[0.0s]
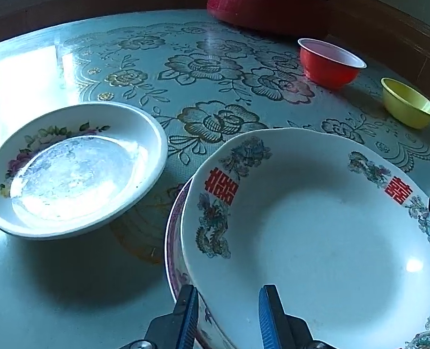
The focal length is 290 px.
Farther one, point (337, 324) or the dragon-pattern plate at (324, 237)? the dragon-pattern plate at (324, 237)
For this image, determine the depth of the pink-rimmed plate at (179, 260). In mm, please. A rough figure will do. approx. 122 mm
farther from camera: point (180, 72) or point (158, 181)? point (180, 72)
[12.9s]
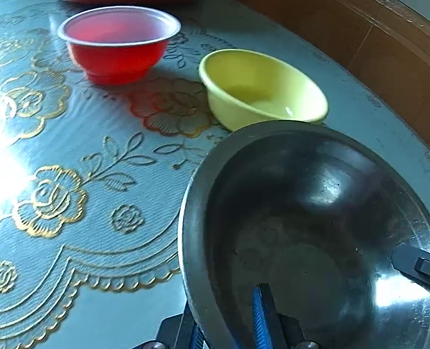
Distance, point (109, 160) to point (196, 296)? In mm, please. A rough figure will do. approx. 140 mm
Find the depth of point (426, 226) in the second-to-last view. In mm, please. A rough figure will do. approx. 170 mm
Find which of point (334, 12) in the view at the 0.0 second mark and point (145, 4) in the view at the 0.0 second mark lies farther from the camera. point (334, 12) in the view at the 0.0 second mark
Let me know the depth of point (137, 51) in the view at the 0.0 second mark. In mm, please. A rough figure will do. approx. 437 mm
